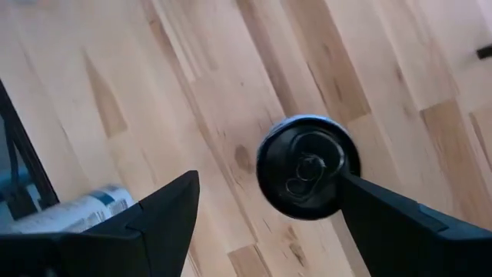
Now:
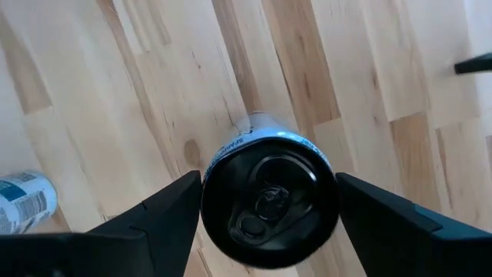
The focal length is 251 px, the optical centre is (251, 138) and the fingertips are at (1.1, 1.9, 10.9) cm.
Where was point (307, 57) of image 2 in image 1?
[334, 63]
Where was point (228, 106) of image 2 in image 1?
[270, 115]
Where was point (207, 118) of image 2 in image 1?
[253, 126]
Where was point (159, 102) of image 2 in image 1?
[211, 117]
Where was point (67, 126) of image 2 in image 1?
[141, 145]
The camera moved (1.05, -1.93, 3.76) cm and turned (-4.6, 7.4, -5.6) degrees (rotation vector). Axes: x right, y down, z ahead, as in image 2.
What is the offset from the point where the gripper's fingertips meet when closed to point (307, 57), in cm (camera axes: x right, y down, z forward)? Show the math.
Same point in image 1: (334, 63)
Lens distortion: small
Corrected for the turn = (334, 63) rotated by (4.6, -7.4, 5.6) degrees = (309, 51)
Parallax in y = 51 - 57 = -6 px, too small to triangulate
Estimated depth ≈ 24.1 cm
Right of the camera = (x - centre x) · depth / focal length = (307 - 251) · 24.1 / 251 = 5.4 cm
Down from the camera = (y - centre y) · depth / focal length = (57 - 138) · 24.1 / 251 = -7.8 cm
Offset = (right, down, depth) - fingertips = (5.4, -7.8, 24.1) - (1.1, 1.9, 10.9) = (4.3, -9.7, 13.2) cm
Would closing now pinch that exact spot? no
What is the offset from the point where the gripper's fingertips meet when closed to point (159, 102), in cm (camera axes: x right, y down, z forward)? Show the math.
Same point in image 1: (211, 117)
Lens distortion: small
Corrected for the turn = (211, 117) rotated by (4.6, -7.4, 5.6) degrees = (180, 90)
Parallax in x = 180 - 159 = 21 px
Pixels from centre = 180 - 251 = -71 px
Depth = (focal length · move right - pixels from centre · move ahead) / parallax = (251 · 1.05 - (-71) · 3.76) / 21 = (263.55 - (-266.96)) / 21 = 530.51 / 21 = 25.3 cm
Right of the camera = (x - centre x) · depth / focal length = (159 - 251) · 25.3 / 251 = -9.3 cm
Down from the camera = (y - centre y) · depth / focal length = (102 - 138) · 25.3 / 251 = -3.6 cm
Offset = (right, down, depth) - fingertips = (-9.3, -3.6, 25.3) - (1.1, 1.9, 10.9) = (-10.4, -5.5, 14.4) cm
Would closing now pinch that exact spot? no
